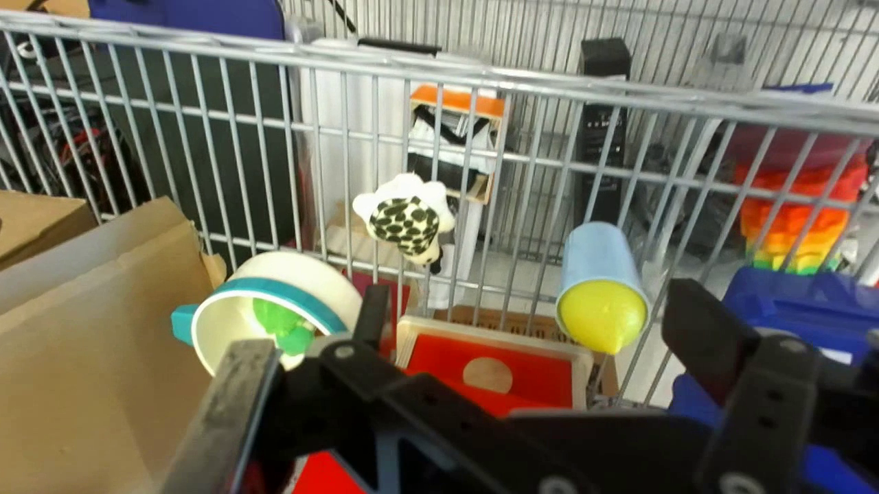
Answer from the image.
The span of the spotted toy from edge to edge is 6 centimeters.
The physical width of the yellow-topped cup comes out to 4 centimeters.
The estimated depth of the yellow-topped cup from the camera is 26 centimeters.
